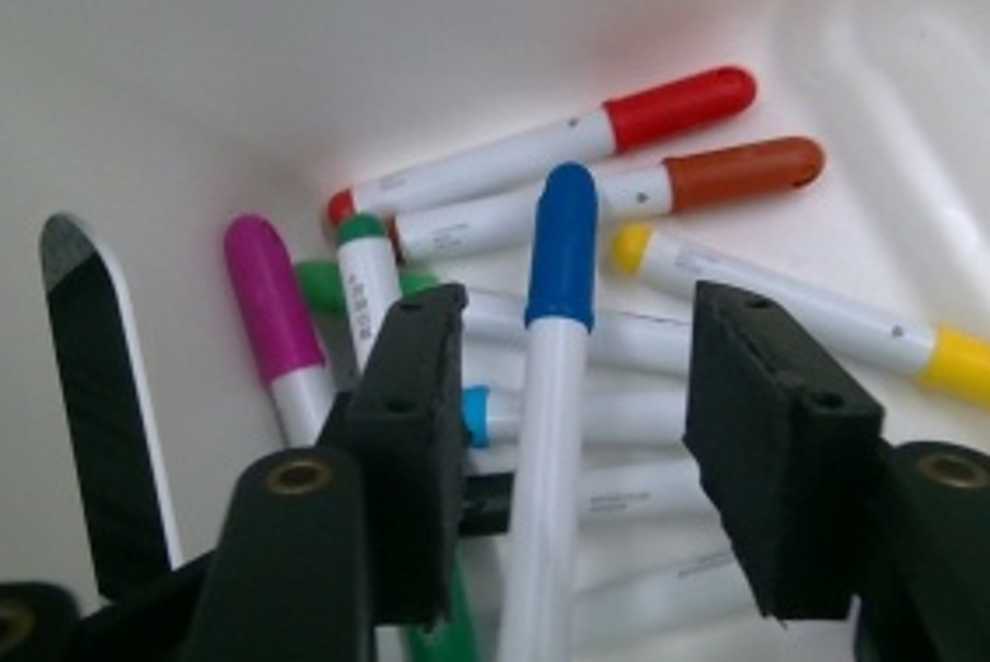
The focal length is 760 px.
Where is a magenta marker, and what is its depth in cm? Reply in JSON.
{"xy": [278, 331], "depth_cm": 19.7}
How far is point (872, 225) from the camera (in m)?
0.227
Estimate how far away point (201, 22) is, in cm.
16.5
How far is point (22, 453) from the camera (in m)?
0.111
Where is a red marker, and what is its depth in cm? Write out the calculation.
Location: (561, 141)
Opposite edges: (334, 213), (752, 85)
Span in the image = √((752 - 334)² + (213 - 85)²) = 437 px
True span ≈ 13.1 cm
Depth = focal length × true span / span in the image = 760 × 13.1 / 437 = 22.8 cm
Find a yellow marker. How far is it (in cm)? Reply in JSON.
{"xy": [855, 334], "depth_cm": 20.8}
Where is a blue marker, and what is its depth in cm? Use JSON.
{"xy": [554, 432], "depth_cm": 15.8}
